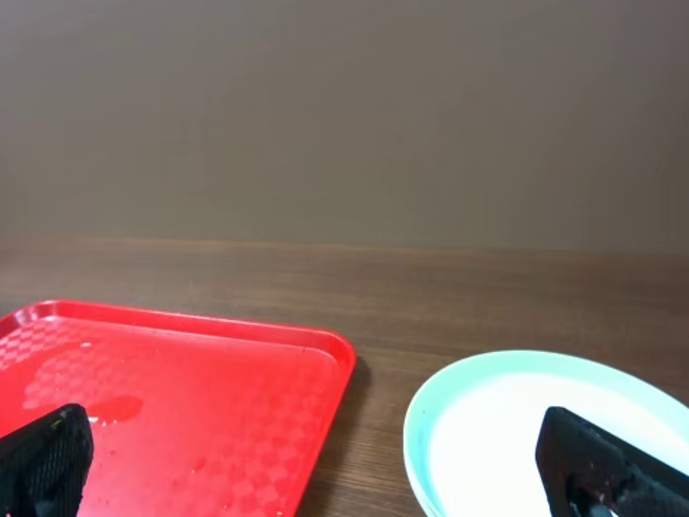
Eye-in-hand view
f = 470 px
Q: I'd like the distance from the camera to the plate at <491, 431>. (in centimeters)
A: 32.4 centimeters
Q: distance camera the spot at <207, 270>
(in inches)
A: 23.7 inches
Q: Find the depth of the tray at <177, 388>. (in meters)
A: 0.389 meters
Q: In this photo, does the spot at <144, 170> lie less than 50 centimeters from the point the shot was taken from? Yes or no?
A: no
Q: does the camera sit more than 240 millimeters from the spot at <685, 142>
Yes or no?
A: yes
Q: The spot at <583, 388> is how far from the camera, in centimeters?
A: 34.6 centimeters
